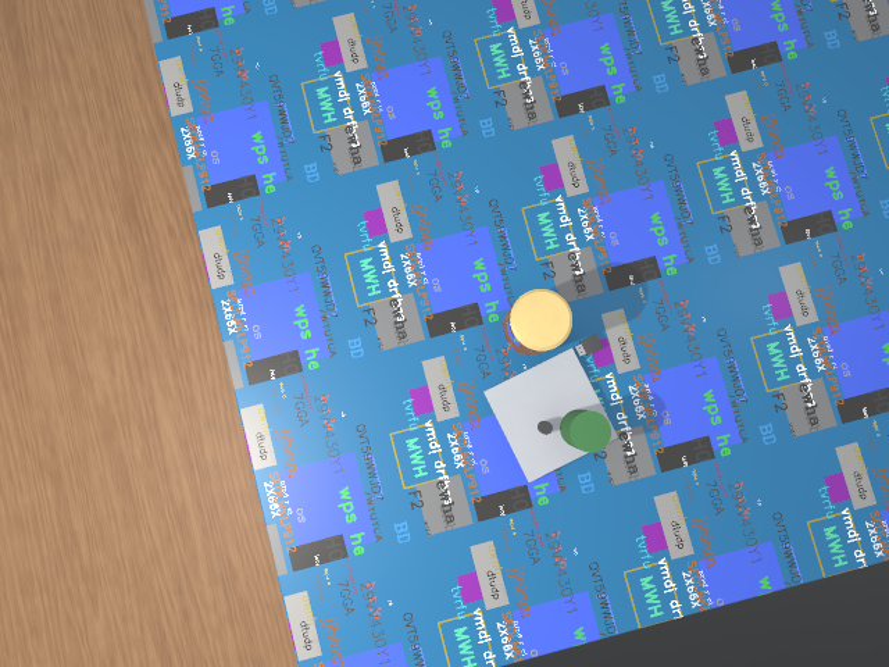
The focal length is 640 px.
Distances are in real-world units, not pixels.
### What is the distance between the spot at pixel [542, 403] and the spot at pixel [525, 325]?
About 14 centimetres.

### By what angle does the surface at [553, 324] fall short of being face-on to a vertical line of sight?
About 0 degrees.

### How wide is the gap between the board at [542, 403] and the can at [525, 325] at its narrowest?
About 1 centimetre.

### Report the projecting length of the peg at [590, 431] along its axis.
About 7 centimetres.

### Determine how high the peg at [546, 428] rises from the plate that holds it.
About 2 centimetres.

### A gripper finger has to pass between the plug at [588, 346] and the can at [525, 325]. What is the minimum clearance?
About 3 centimetres.

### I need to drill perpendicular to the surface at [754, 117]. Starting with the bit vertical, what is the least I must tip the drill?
About 0 degrees.

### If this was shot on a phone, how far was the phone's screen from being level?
About 5 degrees.

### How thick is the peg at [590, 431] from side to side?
About 5 centimetres.

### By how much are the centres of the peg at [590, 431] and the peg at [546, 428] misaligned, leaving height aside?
About 5 centimetres.

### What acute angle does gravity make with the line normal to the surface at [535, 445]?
About 0 degrees.

